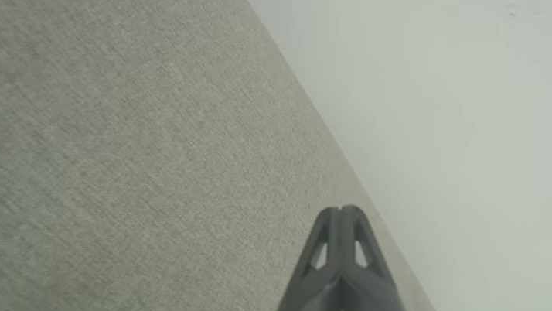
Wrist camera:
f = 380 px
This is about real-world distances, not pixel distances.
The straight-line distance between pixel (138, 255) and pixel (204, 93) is 0.12 metres.
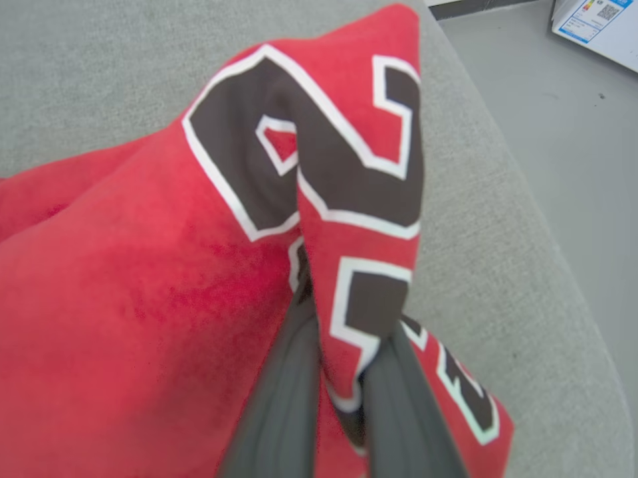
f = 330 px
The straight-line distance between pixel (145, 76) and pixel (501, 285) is 0.19 metres.
